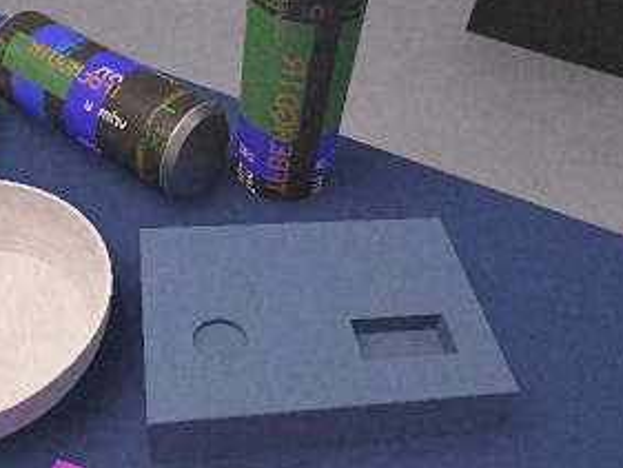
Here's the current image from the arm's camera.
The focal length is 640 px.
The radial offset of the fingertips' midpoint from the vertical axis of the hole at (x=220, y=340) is 10 cm.
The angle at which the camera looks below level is 44°.
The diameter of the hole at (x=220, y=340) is 2 cm.
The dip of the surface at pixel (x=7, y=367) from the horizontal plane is 0°.
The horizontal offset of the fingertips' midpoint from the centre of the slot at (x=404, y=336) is 13 cm.
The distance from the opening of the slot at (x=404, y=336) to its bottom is 1 cm.
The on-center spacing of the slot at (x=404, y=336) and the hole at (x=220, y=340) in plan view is 7 cm.
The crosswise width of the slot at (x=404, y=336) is 2 cm.
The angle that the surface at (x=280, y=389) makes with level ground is 0°.
